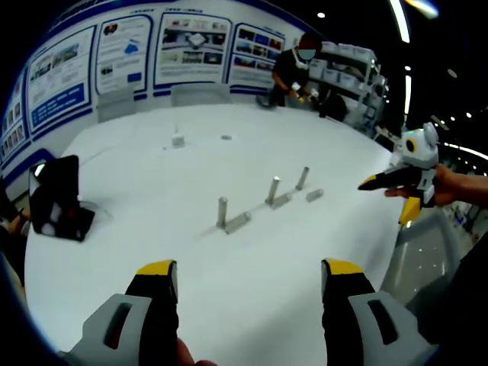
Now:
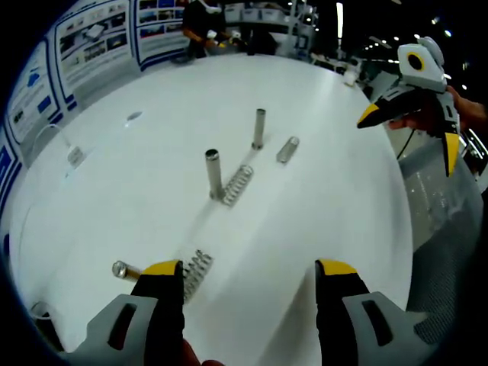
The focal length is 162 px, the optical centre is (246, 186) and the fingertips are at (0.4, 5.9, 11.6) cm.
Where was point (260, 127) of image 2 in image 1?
[303, 178]
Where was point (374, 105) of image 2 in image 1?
[374, 176]
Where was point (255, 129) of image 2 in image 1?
[300, 178]
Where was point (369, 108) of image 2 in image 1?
[369, 178]
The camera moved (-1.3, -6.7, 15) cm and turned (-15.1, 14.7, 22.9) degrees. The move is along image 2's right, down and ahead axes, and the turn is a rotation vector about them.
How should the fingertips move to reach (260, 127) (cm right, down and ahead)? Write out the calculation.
Same point in image 1: (303, 178)
Lens distortion: too large to triangulate
Depth by eye ~ 19.4 cm
Right of the camera ~ 1.7 cm
Down from the camera ~ -7.4 cm
From the fingertips = (right, down, depth) - fingertips = (1.7, -7.4, 19.4) - (0.4, 5.9, 11.6) = (1.3, -13.3, 7.8) cm
Is that point where the fingertips would close? no
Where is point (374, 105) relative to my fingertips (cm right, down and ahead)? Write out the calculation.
Same point in image 1: (374, 176)
Lens distortion: too large to triangulate
Depth by eye ~ 15.4 cm
Right of the camera ~ 18.2 cm
Down from the camera ~ -11.6 cm
From the fingertips = (right, down, depth) - fingertips = (18.2, -11.6, 15.4) - (0.4, 5.9, 11.6) = (17.8, -17.5, 3.8) cm
Is that point where the fingertips would close? no
